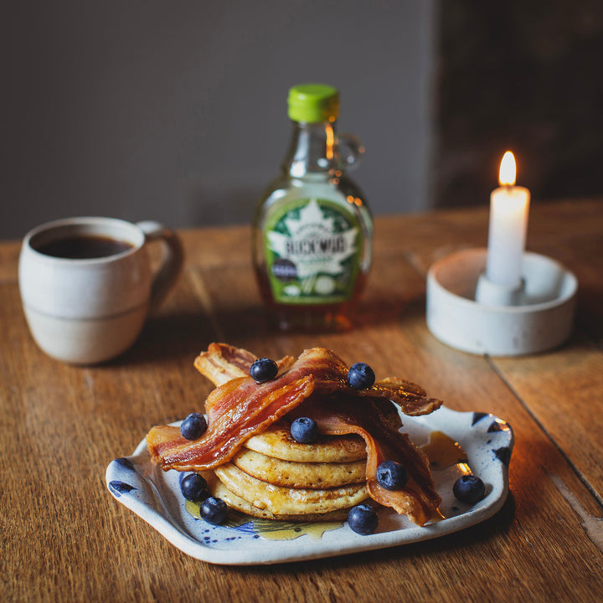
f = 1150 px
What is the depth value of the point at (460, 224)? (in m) Somewhere near 1.052 m.
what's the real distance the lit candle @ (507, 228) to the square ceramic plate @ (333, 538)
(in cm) ~29.4 cm
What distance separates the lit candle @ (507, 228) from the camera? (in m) Estimated at 0.821 m.
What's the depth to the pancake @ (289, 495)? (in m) The camera is 0.636 m from the pancake @ (289, 495).
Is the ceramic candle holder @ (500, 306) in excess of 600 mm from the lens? Yes
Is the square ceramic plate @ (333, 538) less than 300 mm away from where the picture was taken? No
